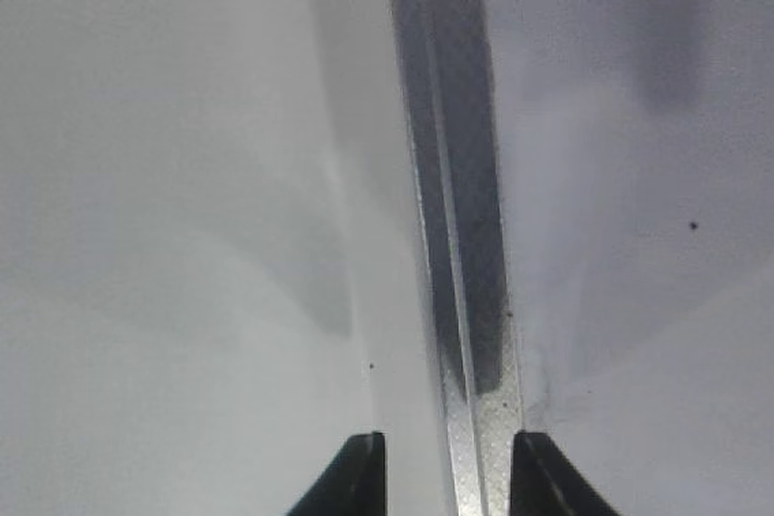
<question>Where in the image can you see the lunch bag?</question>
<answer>No lunch bag in view</answer>
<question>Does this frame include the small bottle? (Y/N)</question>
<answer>N</answer>
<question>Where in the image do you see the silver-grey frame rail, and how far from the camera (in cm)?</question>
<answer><471, 411>, 15.9cm</answer>
